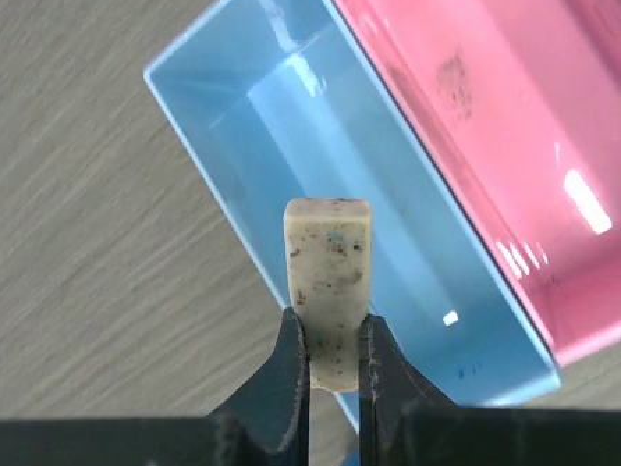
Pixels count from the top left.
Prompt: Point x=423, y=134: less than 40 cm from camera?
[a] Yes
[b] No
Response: [a] Yes

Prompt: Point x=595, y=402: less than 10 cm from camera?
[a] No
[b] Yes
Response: [a] No

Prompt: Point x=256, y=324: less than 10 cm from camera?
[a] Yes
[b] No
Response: [b] No

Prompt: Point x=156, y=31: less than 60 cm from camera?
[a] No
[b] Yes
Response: [b] Yes

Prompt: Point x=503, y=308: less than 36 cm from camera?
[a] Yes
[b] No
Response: [a] Yes

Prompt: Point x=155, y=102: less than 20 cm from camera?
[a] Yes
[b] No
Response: [b] No

